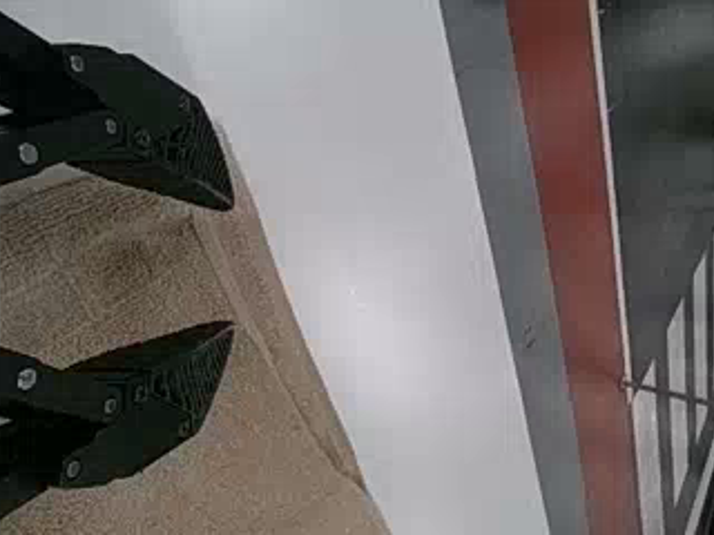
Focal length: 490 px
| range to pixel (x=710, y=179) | 4.71 m. |
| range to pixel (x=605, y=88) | 2.56 m. |
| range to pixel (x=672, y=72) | 3.44 m. |
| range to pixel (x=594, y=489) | 2.98 m. |
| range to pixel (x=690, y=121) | 3.95 m. |
